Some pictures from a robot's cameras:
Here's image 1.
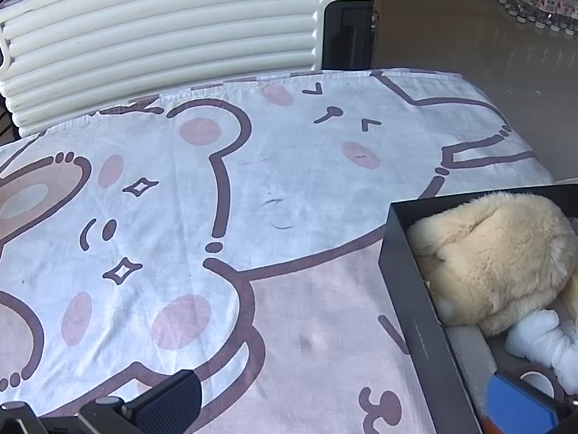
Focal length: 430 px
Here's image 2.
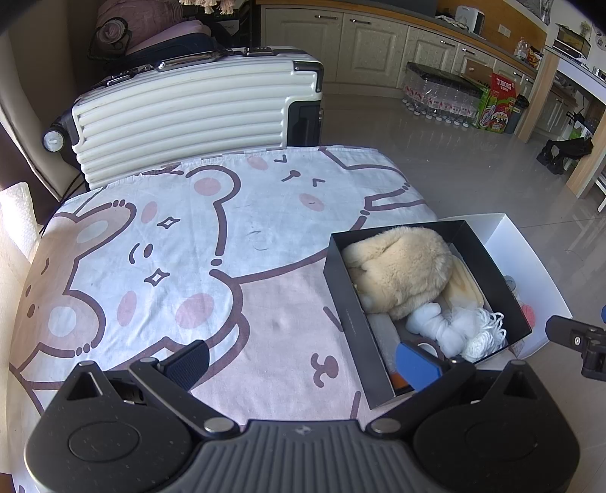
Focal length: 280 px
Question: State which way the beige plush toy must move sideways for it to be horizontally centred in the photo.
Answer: left

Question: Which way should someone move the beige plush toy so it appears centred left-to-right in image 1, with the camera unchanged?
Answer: left

